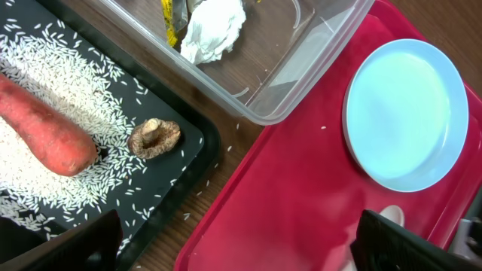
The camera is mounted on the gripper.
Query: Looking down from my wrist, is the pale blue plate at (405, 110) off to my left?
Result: no
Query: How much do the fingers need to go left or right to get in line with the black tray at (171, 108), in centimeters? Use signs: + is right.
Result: -6.9
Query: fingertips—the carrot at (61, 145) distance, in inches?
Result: 6.6
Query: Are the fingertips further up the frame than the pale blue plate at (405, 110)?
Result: no
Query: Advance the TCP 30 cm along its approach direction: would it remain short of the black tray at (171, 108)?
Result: no
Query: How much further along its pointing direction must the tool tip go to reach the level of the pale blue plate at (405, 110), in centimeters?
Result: 22.7
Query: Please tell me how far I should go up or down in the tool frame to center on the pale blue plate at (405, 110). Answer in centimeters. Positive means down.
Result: 3.6
